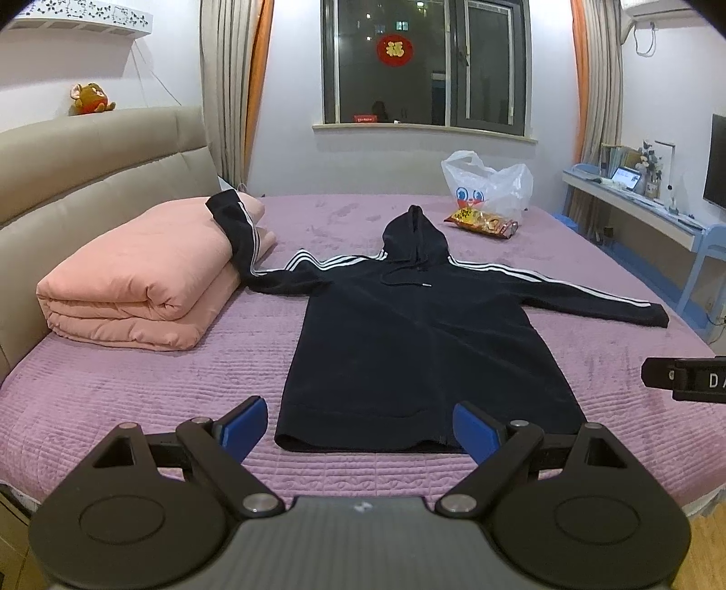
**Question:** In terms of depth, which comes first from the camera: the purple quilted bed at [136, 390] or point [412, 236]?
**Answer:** the purple quilted bed at [136, 390]

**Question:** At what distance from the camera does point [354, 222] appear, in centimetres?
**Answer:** approximately 131.9 cm

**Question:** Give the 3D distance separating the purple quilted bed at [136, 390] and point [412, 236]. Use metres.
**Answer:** approximately 0.895 m

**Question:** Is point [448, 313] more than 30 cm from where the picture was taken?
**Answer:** yes

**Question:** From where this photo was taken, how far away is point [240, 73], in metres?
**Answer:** approximately 1.831 m

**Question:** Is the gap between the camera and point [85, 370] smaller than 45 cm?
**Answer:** no

